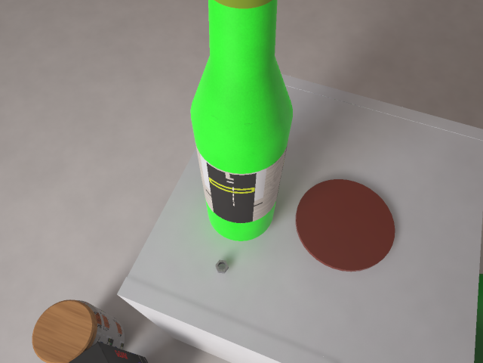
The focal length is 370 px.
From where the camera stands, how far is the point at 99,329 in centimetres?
45.0

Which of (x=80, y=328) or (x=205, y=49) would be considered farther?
(x=205, y=49)

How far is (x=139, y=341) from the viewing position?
1.790ft

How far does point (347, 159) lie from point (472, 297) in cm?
15.6

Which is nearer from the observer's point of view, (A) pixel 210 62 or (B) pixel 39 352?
(A) pixel 210 62

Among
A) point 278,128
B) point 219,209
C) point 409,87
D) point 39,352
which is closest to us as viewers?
point 278,128

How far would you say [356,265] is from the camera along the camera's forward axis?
1.001ft

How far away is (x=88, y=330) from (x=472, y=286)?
0.404 meters

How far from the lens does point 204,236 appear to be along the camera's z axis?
12.66 inches

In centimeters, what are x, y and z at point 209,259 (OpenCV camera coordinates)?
(-2.7, 6.7, 31.1)

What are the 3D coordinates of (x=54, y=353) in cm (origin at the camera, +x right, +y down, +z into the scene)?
(-21.5, 19.7, 42.0)

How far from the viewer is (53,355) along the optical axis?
16.47 inches

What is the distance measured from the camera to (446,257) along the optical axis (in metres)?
0.313

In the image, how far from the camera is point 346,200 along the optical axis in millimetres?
335

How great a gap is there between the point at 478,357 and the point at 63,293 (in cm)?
63.8

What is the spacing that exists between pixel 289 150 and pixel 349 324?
0.554ft

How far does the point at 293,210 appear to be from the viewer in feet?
1.097
